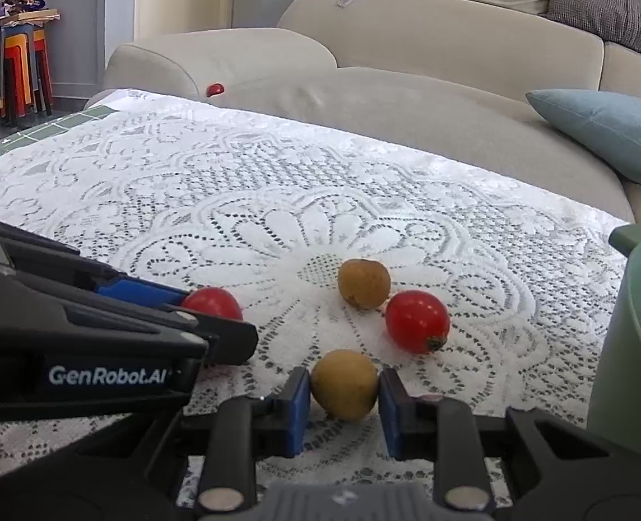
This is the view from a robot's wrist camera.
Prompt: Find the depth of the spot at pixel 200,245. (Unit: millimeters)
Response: 264 millimeters

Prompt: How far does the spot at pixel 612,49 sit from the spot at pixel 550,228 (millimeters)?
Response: 985 millimeters

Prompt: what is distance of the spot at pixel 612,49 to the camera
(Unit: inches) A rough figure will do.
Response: 34 inches

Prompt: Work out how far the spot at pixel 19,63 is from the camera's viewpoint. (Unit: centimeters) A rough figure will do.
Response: 180 centimeters

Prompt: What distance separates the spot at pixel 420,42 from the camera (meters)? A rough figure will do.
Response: 1.06 meters

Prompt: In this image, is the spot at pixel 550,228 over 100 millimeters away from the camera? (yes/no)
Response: Yes

